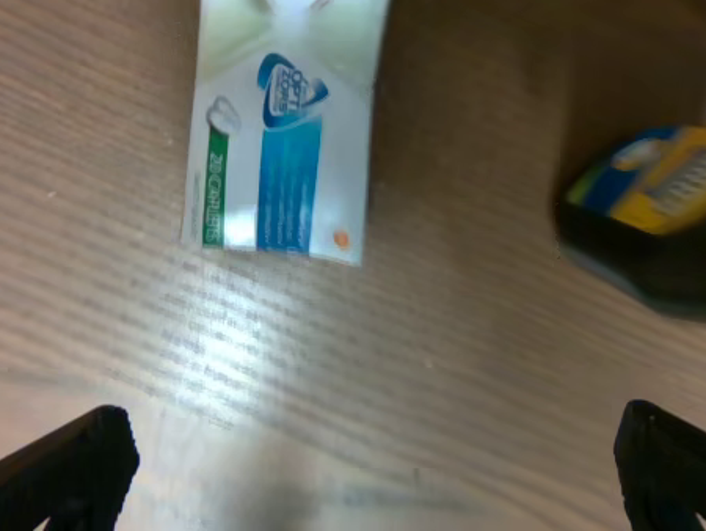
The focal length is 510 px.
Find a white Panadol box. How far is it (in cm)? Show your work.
Location: (291, 21)
Edges: (194, 93), (370, 114)
Span in pixels = sqrt((370 - 194)^2 + (114 - 93)^2) = 177 px
Physical span: about 4.5 cm
Distance from the camera = focal length * physical span / span in pixels = 510 * 4.5 / 177 = 13.0 cm
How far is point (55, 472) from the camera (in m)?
0.073
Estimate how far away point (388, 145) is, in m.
0.164
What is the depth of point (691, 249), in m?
0.111
